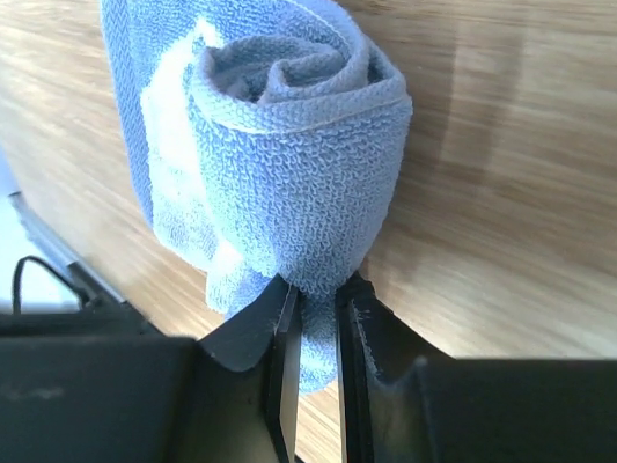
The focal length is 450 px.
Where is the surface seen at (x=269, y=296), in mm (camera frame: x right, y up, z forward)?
(-9, -16, 110)

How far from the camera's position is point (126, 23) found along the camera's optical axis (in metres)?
0.17

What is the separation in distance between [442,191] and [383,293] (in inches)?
2.03

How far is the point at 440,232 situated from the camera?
0.430ft

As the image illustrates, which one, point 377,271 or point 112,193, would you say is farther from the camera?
point 112,193

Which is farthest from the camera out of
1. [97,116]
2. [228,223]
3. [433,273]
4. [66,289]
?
[66,289]

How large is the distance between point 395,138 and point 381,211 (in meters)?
0.02

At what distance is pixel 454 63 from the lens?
105 mm

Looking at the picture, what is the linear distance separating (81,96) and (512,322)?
0.28m

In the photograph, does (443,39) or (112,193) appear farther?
(112,193)

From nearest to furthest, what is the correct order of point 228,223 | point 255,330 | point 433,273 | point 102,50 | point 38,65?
point 255,330 → point 228,223 → point 433,273 → point 102,50 → point 38,65

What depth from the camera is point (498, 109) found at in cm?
10.3

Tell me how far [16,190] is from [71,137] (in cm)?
38.9

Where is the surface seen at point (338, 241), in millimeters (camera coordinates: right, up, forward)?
(7, -2, 111)

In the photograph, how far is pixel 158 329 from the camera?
1.331 ft

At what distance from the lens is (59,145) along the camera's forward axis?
1.222ft

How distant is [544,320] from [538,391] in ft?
0.33

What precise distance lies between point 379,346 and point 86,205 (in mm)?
378

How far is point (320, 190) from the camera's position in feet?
0.33

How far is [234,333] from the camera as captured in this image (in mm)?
87

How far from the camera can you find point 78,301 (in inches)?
20.83

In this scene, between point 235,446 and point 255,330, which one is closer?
point 235,446

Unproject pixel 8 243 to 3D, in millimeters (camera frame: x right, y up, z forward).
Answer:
(-438, -17, 677)
